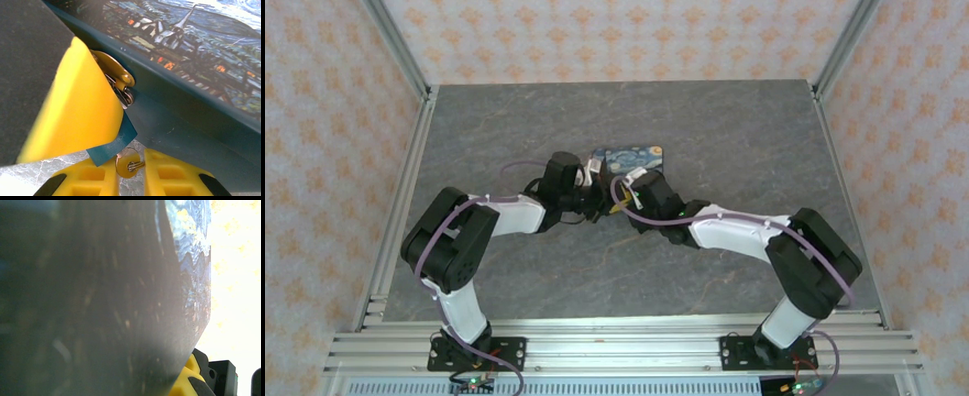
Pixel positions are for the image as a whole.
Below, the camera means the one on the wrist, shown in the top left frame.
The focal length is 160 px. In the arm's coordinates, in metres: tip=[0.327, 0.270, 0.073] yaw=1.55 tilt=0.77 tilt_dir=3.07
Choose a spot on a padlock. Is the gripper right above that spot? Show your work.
Padlock: pixel (129, 165)
Where the gripper would land: (132, 156)
Offset right in the image ~ -0.003 m
Offset up in the image ~ -0.003 m
Image right, in the arm's axes = (cos(yaw), sin(yaw)) = (cos(1.55), sin(1.55)) = (0.021, 1.000)
Image up, in the arm's axes = (-sin(yaw), cos(yaw)) = (-1.000, 0.021)
Move = offset right * image right + offset up * image up = -0.003 * (0.021, 1.000) + (-0.003) * (-1.000, 0.021) = (0.003, -0.003) m
Goal = tip + move = (0.327, 0.270) + (0.003, -0.003) = (0.330, 0.267) m
Length of the move = sqrt(0.003**2 + (-0.003)**2) = 0.004 m
Lined up (within 0.02 m)? 0.004 < 0.02, so yes
